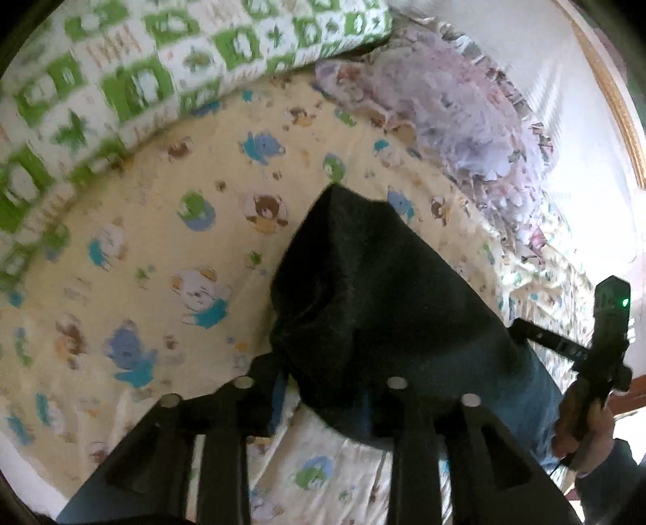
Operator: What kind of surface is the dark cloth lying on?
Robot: A bed with a cartoon-print sheet
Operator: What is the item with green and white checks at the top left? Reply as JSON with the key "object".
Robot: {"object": "patterned fabric"}
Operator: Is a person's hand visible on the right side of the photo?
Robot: Yes, it is.
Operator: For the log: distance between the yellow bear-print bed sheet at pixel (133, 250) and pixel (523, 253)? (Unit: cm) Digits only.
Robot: 46.9
